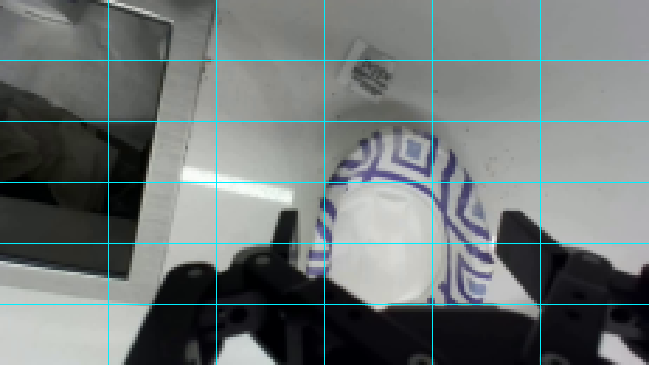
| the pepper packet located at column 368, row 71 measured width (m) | 0.03 |
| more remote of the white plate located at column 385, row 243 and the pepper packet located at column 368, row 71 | white plate |
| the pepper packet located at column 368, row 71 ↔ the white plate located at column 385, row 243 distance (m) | 0.11 |
